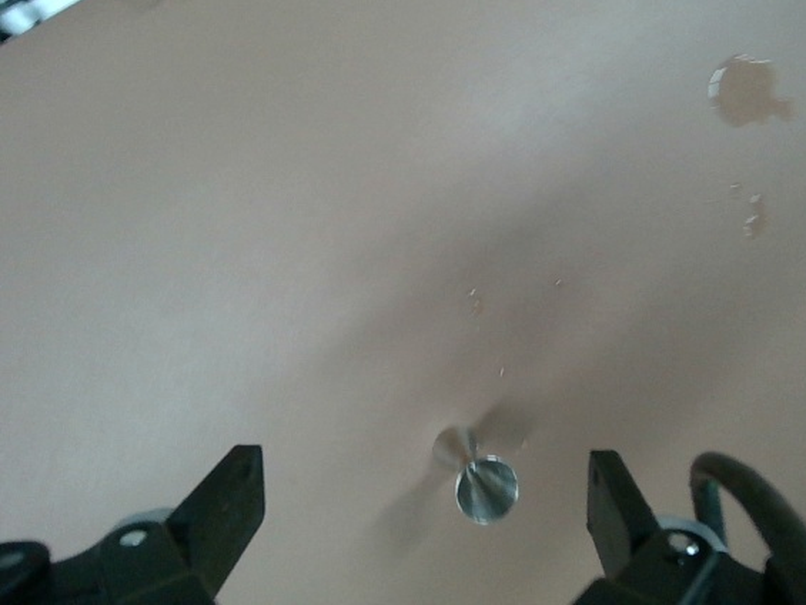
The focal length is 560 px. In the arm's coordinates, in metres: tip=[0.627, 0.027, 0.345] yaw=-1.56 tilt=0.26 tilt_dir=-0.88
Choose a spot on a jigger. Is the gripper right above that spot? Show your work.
Jigger: pixel (484, 484)
Spot straight below the gripper: (372, 366)
Offset right in the image ≈ 0.078 m
Offset up in the image ≈ -0.081 m
Image right, in the arm's axes = (cos(yaw), sin(yaw)) = (cos(-1.56), sin(-1.56)) = (0.011, -1.000)
Image up, in the arm's axes = (-sin(yaw), cos(yaw)) = (1.000, 0.011)
Move = offset right · image right + offset up · image up = 0.078 · (0.011, -1.000) + (-0.081) · (1.000, 0.011) = (-0.080, -0.079) m
Target = tip + move = (0.627, 0.027) + (-0.080, -0.079) = (0.547, -0.052) m
Distance to move = √((-0.080)² + (-0.079)²) = 0.112 m
Lined up (within 0.02 m)? 0.112 ≥ 0.02, so no
